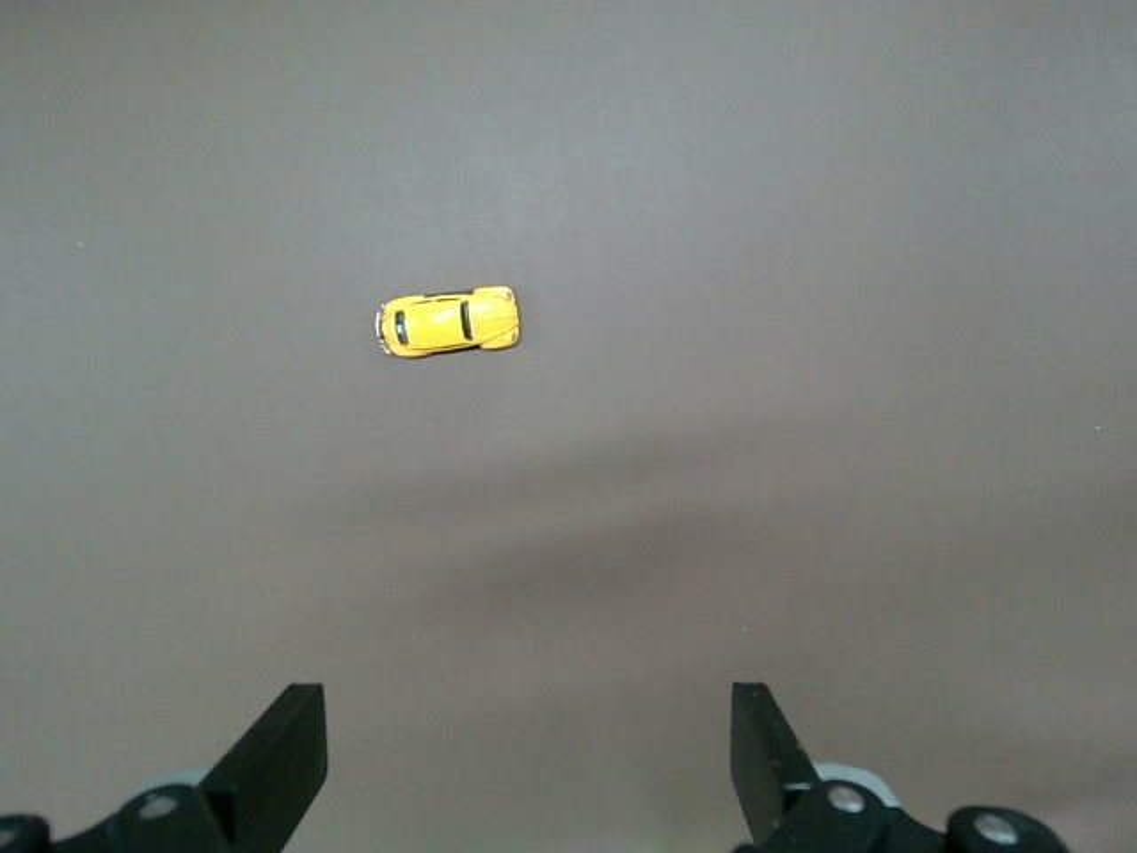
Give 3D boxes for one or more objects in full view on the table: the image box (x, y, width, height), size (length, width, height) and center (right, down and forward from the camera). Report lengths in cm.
yellow toy car: [375, 286, 146, 73]; [11.0, 4.8, 3.0]; [-9.4, -8.0, 53.9] cm

